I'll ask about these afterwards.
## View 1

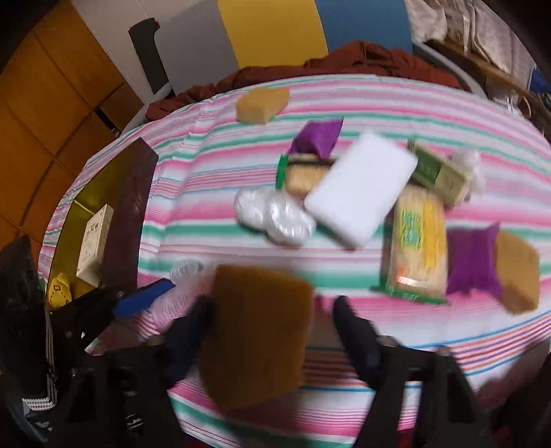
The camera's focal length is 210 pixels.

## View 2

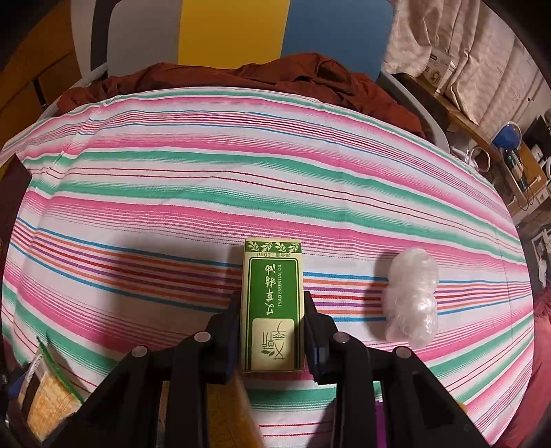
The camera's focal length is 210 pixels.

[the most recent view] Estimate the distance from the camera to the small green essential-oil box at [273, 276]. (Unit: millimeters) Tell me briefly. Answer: Somewhere near 107 mm.
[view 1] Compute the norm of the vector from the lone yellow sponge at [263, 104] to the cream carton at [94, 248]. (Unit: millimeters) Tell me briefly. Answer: Roughly 285 mm.
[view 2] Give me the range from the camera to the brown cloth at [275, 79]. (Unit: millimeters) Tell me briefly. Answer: The brown cloth at [275, 79] sits about 310 mm away.
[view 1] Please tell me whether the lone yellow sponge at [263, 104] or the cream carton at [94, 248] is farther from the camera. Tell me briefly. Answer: Probably the lone yellow sponge.
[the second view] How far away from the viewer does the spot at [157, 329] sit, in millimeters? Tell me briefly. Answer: 109 mm or so.
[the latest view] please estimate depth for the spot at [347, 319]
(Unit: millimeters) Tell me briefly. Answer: Close to 130 mm.
